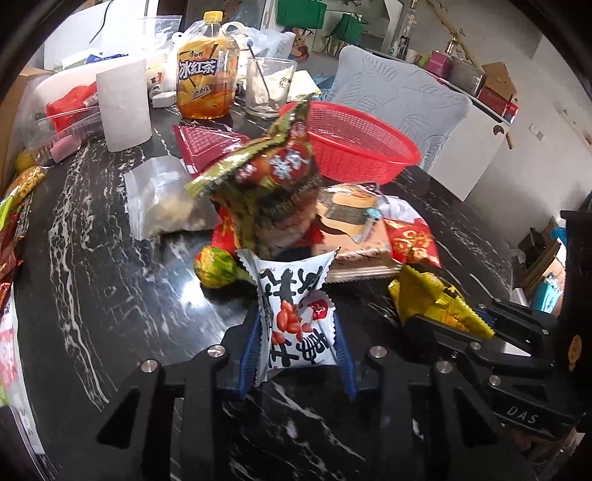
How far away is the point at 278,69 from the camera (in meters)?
0.27

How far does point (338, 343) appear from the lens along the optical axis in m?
0.09

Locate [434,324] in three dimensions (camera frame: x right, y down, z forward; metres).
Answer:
(0.080, 0.043, 0.108)

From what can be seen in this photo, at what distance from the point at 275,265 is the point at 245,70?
51.7 centimetres

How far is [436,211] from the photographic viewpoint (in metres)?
0.26

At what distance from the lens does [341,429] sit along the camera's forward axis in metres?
0.10

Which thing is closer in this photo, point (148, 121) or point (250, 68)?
point (148, 121)

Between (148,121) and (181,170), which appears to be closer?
(181,170)

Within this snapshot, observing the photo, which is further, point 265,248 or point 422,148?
point 422,148

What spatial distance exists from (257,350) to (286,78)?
1.253ft

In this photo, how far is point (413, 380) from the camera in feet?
0.20

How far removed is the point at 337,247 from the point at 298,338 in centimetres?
7.2

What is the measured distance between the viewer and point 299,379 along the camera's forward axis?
0.384 feet

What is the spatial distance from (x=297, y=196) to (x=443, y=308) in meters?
0.11

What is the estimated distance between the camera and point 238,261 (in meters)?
0.14

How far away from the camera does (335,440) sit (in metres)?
0.10

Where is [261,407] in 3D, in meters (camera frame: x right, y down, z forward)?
(-0.018, 0.087, 0.103)
